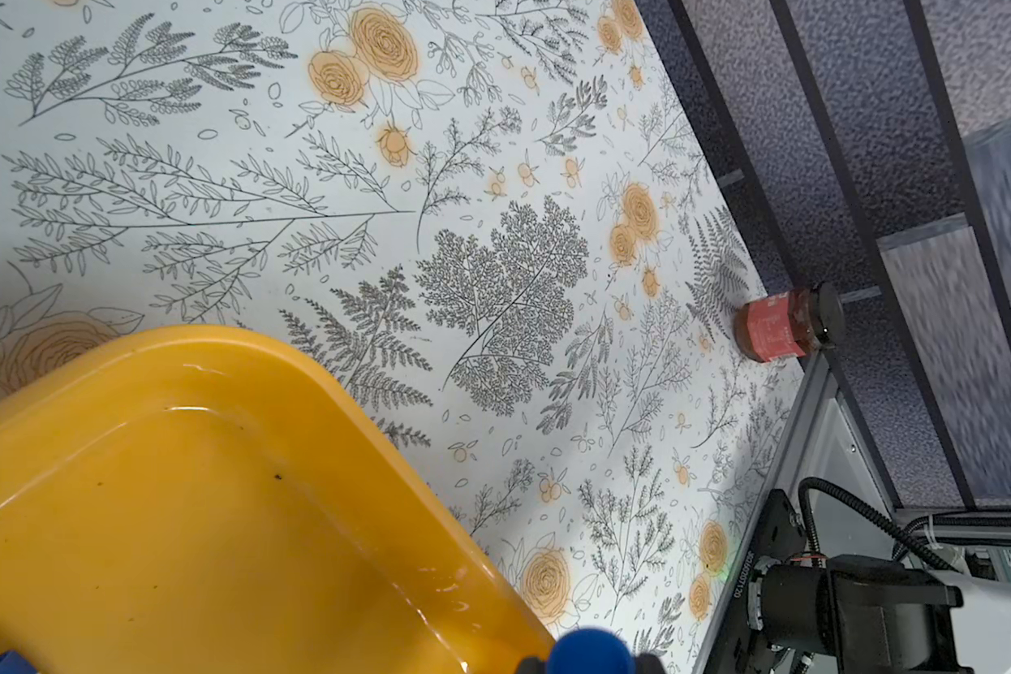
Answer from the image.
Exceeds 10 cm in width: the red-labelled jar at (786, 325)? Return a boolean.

false

